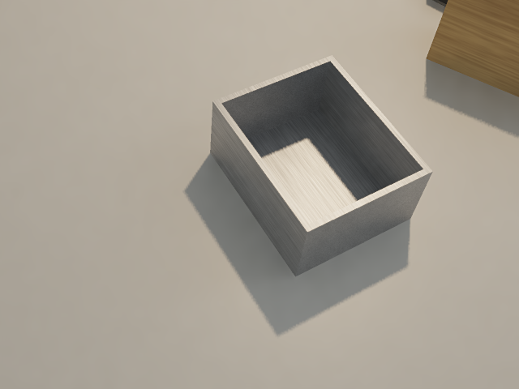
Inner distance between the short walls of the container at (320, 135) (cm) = 8.1
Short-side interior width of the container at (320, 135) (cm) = 6.7
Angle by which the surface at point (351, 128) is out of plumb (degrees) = 0
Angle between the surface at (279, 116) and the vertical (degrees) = 0
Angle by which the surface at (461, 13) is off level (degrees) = 90
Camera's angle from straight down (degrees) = 35
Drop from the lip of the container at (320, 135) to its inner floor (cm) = 3.9
